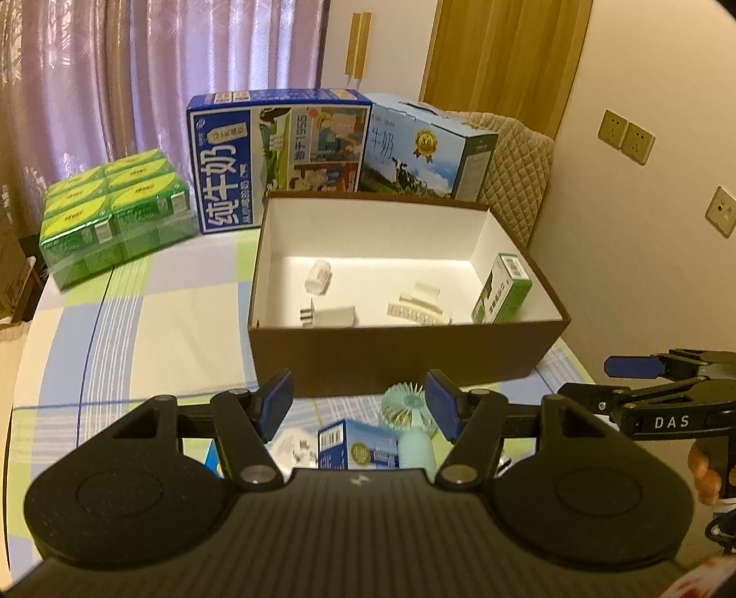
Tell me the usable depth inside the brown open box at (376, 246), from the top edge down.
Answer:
114 mm
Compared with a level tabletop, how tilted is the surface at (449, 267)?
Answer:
5°
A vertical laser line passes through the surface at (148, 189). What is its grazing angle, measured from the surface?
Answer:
87°
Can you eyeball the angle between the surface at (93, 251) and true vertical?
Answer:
0°
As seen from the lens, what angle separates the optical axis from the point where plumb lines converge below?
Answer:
46°
